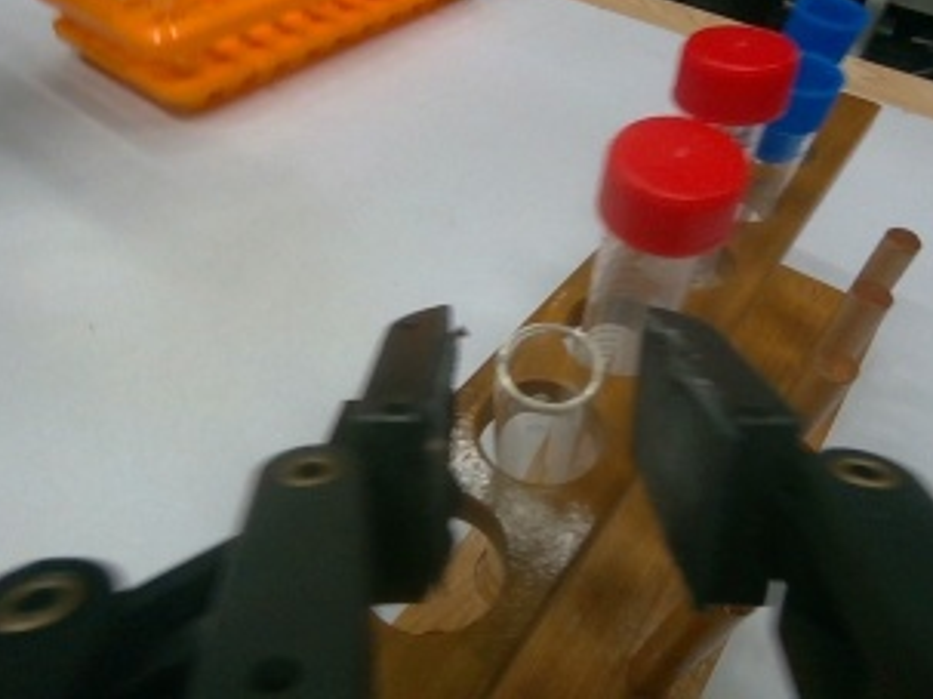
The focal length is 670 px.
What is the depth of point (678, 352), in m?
0.084
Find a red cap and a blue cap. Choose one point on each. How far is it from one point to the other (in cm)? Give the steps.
Red cap: at (678, 164), depth: about 9.4 cm
Blue cap: at (826, 23), depth: about 14.7 cm
Difference across the image: about 6.6 cm
Depth difference = 14.7 - 9.4 = 5.3 cm
Distance = sqrt(difference across the image^2 + depth difference^2) = sqrt(6.6^2 + 5.3^2) = 8.5 cm
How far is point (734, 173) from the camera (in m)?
0.093
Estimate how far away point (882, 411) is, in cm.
22.9
